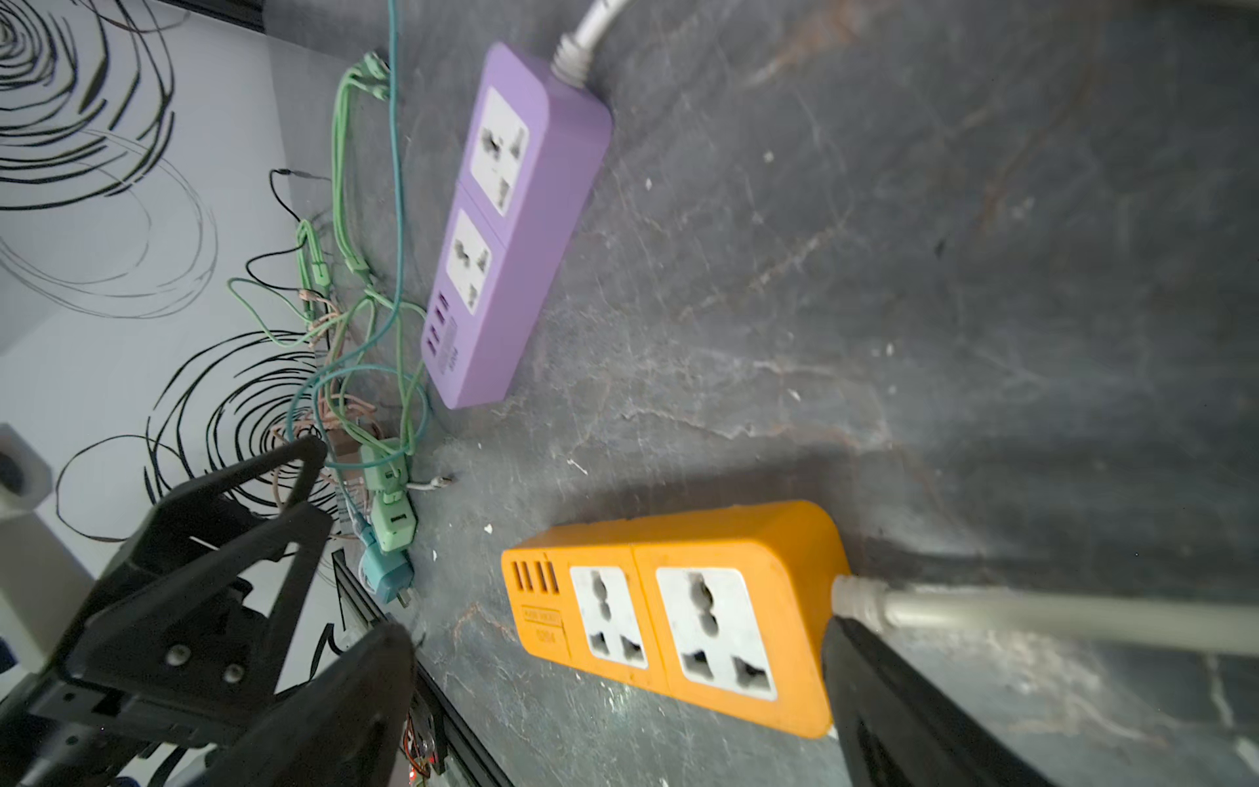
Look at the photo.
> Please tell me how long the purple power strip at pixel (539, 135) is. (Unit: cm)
Approx. 15.2 cm.
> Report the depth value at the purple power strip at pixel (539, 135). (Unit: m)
Approx. 0.156 m.
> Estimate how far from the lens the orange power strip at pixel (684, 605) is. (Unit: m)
Approx. 0.137 m.
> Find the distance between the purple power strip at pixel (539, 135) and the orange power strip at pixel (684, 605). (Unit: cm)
Approx. 15.6 cm.
